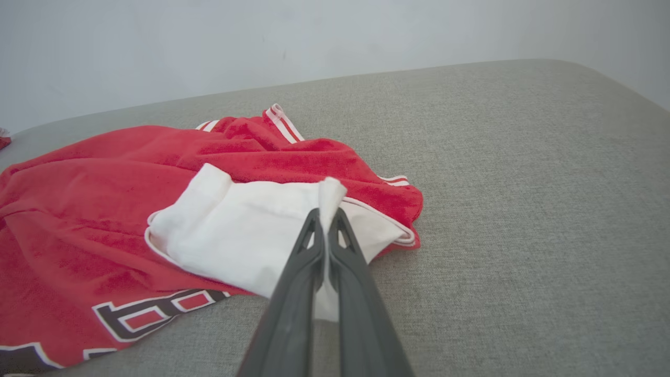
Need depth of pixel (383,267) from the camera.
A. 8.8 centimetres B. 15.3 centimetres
B
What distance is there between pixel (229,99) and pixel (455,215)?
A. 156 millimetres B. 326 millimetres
B
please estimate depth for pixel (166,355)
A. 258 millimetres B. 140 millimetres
B
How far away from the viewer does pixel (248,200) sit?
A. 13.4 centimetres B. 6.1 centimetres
A
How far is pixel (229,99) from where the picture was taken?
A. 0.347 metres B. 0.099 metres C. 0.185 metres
A
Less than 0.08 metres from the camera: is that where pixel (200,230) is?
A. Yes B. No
B
